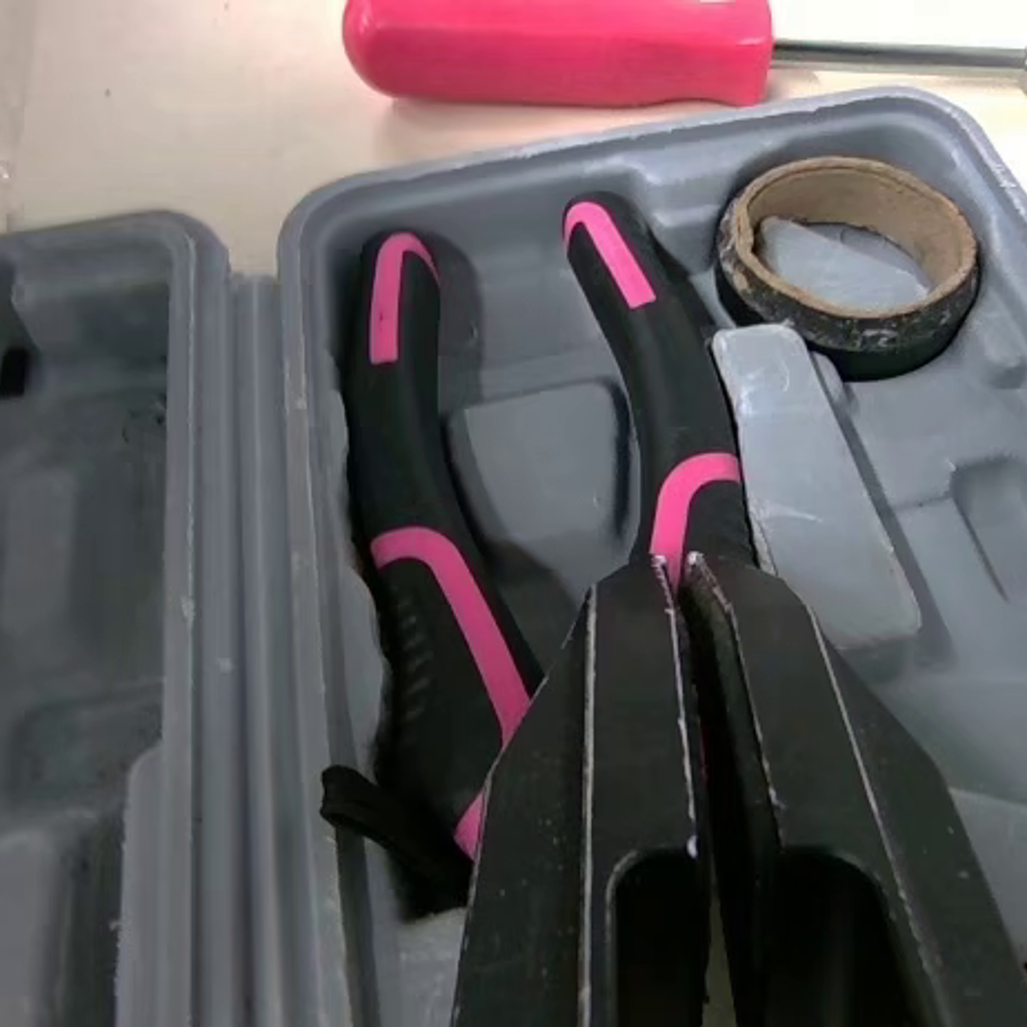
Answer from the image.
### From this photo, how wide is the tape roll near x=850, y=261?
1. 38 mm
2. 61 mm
1

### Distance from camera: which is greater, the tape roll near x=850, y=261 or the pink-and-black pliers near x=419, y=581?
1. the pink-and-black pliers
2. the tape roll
2

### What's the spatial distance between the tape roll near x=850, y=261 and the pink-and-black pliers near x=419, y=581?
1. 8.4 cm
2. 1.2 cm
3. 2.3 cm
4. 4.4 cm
1

